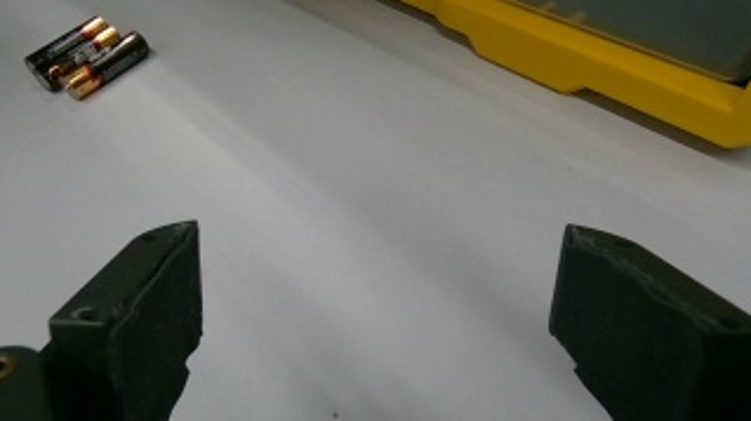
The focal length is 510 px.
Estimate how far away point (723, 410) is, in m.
0.068
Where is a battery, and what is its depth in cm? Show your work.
Position in the image: (97, 74)
Opposite edges: (69, 92), (144, 40)
Size in pixels = sqrt((144 - 69)^2 + (92 - 40)^2) = 91 px
Physical size: about 5.0 cm
Distance from the camera = focal length * physical size / size in pixels = 510 * 5.0 / 91 = 28.0 cm
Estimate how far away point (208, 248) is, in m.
0.196
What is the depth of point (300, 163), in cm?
22.1
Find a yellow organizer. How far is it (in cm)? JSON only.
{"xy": [674, 29], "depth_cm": 19.8}
